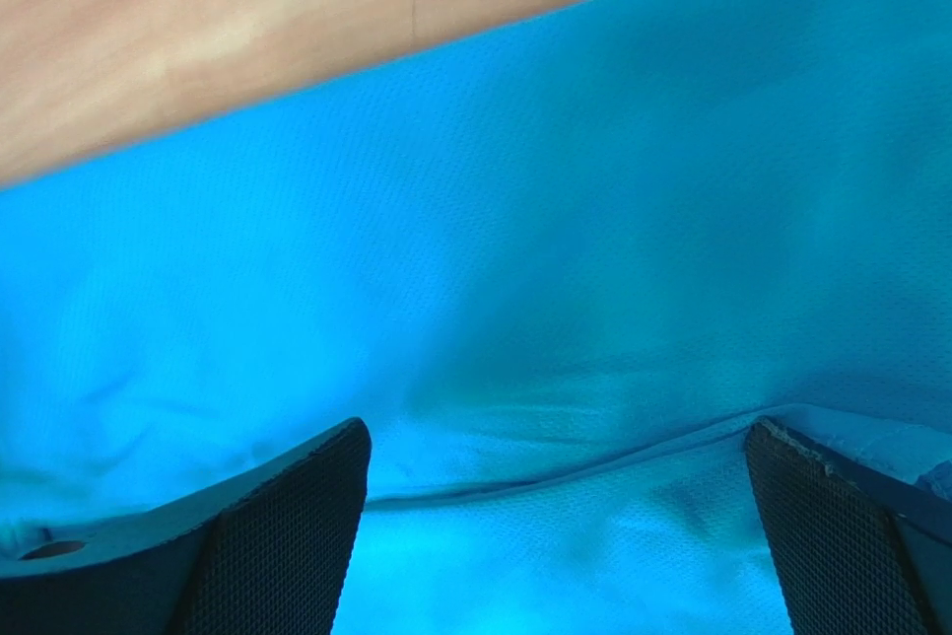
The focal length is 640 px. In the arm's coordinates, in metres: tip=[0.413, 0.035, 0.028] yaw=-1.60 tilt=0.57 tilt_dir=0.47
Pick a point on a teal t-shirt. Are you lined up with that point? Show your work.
Teal t-shirt: pixel (610, 222)
Where the gripper would land: (572, 411)
Error right in the picture ≈ 0.008 m
Error up in the picture ≈ 0.045 m
Picture right, in the arm's axes = (cos(yaw), sin(yaw)) = (cos(-1.60), sin(-1.60)) = (-0.029, -1.000)
Picture up, in the arm's axes = (-sin(yaw), cos(yaw)) = (1.000, -0.029)
Move = error right × picture right + error up × picture up = 0.008 × (-0.029, -1.000) + 0.045 × (1.000, -0.029) = (0.045, -0.009) m
Target = tip + move = (0.413, 0.035) + (0.045, -0.009) = (0.458, 0.026) m
Distance to move = √(0.045² + (-0.009)²) = 0.046 m
Lined up (within 0.02 m)? 0.046 ≥ 0.02, so no
